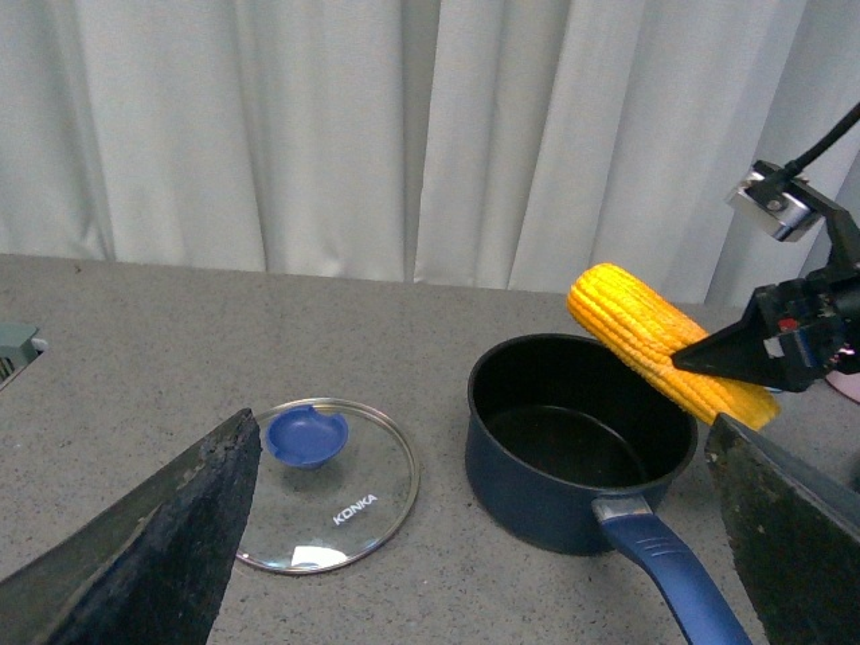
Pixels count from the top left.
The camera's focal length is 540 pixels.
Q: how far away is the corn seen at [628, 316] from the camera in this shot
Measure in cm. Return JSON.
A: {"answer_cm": 35.2}
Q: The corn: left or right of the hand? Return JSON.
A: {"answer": "right"}
